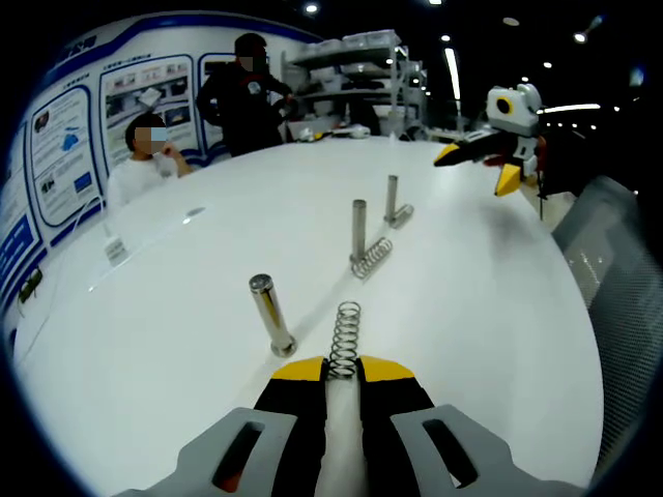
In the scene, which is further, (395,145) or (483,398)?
(395,145)

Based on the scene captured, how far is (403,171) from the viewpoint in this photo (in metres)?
0.50

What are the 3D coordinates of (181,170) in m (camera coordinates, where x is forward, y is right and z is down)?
(0.900, -0.835, -0.451)

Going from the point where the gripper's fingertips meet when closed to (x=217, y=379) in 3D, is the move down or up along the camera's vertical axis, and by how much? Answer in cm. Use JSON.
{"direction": "down", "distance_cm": 2.0}

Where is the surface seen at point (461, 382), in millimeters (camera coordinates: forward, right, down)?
(100, 74, 77)

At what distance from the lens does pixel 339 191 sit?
372 millimetres

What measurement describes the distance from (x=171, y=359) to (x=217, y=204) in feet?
1.04

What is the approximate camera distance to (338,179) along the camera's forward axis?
439 millimetres

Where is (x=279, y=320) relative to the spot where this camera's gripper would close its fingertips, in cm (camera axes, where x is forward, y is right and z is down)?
(-0.7, -3.4, -2.4)

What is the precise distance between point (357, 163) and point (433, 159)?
0.32 metres

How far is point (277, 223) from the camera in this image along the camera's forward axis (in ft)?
0.91

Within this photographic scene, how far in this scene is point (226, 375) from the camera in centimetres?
11.0

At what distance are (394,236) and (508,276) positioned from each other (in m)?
0.14

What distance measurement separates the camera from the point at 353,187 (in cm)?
38.6

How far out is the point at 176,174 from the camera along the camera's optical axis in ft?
2.98

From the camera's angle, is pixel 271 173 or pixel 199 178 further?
pixel 199 178

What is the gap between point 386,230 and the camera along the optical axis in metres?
0.25

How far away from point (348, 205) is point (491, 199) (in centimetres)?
30.2

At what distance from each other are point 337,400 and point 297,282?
0.10 metres

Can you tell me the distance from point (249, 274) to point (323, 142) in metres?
1.15

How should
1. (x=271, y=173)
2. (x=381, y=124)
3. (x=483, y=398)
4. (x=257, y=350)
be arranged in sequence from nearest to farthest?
(x=483, y=398), (x=257, y=350), (x=271, y=173), (x=381, y=124)

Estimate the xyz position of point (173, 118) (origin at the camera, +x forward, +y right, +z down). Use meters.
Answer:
(1.261, -1.461, -1.212)

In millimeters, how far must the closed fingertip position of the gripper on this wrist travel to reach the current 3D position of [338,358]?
7

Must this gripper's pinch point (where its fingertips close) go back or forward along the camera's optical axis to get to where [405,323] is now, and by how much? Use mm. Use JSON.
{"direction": "forward", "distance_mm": 27}

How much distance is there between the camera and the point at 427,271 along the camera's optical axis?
0.19 m

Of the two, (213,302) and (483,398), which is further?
(213,302)

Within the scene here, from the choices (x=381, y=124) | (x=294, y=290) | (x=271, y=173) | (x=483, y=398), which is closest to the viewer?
(x=483, y=398)
